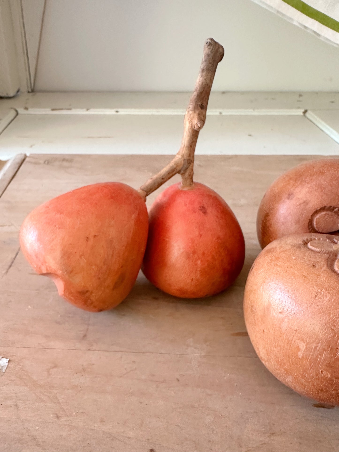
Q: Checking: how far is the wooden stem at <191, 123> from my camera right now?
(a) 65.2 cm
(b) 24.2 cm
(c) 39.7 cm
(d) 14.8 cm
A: c
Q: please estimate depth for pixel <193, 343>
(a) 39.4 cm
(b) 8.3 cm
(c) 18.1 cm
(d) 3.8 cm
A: a
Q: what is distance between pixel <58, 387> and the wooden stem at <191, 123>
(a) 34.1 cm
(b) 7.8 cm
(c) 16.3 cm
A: c
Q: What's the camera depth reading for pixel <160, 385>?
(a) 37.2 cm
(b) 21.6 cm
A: a
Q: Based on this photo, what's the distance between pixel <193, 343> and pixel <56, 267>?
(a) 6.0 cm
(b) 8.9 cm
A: b
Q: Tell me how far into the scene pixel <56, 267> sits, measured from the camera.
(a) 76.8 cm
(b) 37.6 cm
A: b
